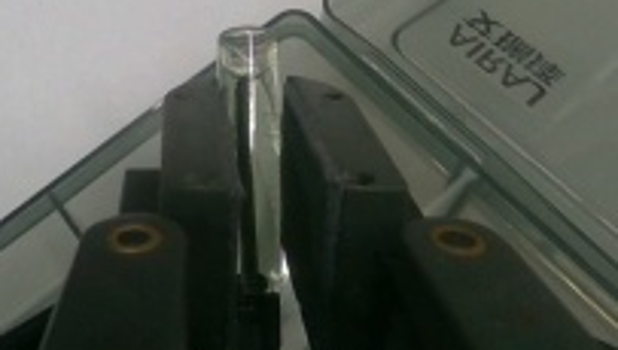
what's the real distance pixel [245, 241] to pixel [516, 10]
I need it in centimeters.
From pixel [245, 241] to pixel [516, 10] it is 12.8 centimetres.
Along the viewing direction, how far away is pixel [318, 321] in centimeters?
Along the camera's viewing axis, pixel [318, 321] is 8.2 centimetres out.
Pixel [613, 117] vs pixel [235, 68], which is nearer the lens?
Between pixel [235, 68] and pixel [613, 117], the nearer to the camera turns out to be pixel [235, 68].
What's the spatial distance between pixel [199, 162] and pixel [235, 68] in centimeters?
The distance of pixel [199, 162] from pixel [235, 68] is about 1.6 centimetres.
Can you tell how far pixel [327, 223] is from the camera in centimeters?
Seen from the camera, pixel [327, 223] lies at a depth of 7.7 centimetres.
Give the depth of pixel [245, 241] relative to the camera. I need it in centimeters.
Seen from the camera, pixel [245, 241] lies at a depth of 9.1 centimetres.
